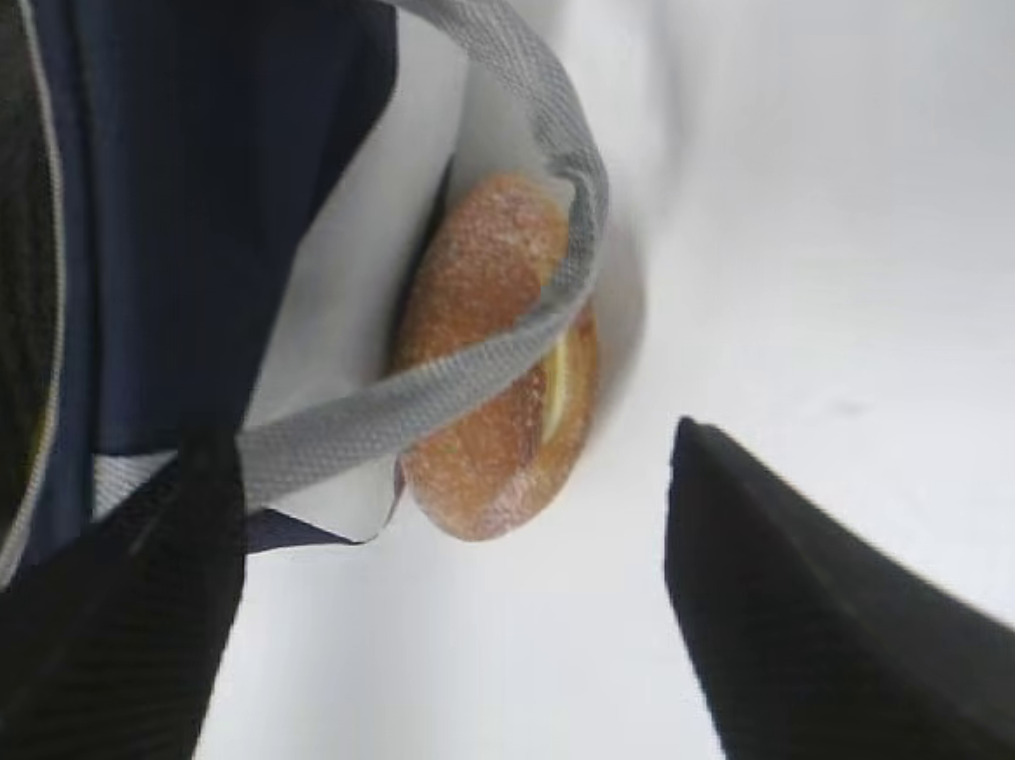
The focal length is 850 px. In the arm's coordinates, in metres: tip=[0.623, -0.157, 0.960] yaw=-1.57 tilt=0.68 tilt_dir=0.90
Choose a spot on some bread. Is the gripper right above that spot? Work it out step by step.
Bread: pixel (478, 450)
Spot straight below the gripper: (731, 379)
Error right in the picture ≈ -0.057 m
Error up in the picture ≈ -0.018 m
Picture right, in the arm's axes = (cos(yaw), sin(yaw)) = (cos(-1.57), sin(-1.57)) = (0.001, -1.000)
Picture up, in the arm's axes = (-sin(yaw), cos(yaw)) = (1.000, 0.001)
Move = error right * picture right + error up * picture up = -0.057 * (0.001, -1.000) + (-0.018) * (1.000, 0.001) = (-0.018, 0.057) m
Goal = tip + move = (0.623, -0.157) + (-0.018, 0.057) = (0.605, -0.100) m
Distance to move = sqrt((-0.018)^2 + 0.057^2) = 0.060 m
Lined up (within 0.02 m)? 0.060 >= 0.02, so no
